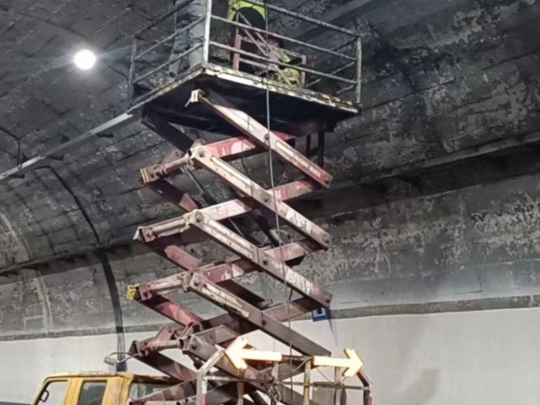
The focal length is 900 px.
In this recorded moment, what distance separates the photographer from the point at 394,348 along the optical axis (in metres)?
11.5

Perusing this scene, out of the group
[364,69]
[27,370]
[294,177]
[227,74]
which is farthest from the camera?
[27,370]

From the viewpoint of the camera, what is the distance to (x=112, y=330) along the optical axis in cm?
1774

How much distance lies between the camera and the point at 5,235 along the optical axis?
20293 millimetres

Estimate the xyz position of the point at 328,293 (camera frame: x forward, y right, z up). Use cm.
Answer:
(1305, 83, -131)

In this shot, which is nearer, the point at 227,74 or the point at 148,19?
the point at 227,74

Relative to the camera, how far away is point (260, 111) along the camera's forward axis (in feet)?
33.2

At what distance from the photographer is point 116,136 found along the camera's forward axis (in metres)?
14.5

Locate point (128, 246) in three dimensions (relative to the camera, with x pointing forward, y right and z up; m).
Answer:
(16.49, -2.62, -0.80)

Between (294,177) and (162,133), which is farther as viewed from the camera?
(294,177)

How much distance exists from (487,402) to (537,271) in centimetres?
157

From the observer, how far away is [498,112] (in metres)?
10.1

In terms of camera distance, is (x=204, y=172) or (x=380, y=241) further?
(x=204, y=172)

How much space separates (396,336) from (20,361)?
11.7m

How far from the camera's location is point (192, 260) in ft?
31.9

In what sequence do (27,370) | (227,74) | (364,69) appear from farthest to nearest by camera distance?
1. (27,370)
2. (364,69)
3. (227,74)

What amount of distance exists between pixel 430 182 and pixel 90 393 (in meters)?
4.80

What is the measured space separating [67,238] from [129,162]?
151 inches

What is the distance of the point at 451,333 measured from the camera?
1079cm

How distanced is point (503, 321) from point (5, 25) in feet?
26.4

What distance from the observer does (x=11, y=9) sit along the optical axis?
12.5 m

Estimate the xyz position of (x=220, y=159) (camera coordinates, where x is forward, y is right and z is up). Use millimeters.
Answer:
(9528, -526, 453)

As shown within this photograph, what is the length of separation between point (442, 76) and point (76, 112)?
273 inches
